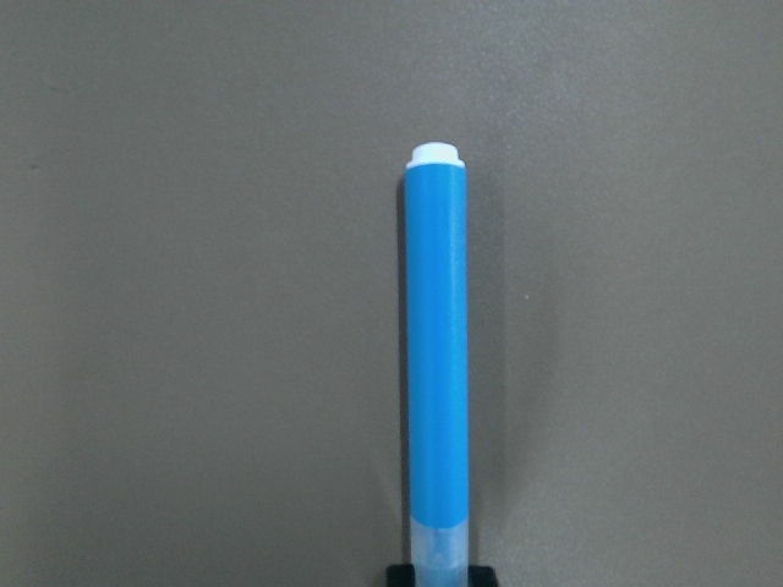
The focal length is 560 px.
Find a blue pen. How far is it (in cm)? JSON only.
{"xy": [436, 214], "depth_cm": 14.1}
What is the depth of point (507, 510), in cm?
15.8
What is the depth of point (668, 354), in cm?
16.0
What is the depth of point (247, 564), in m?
0.155
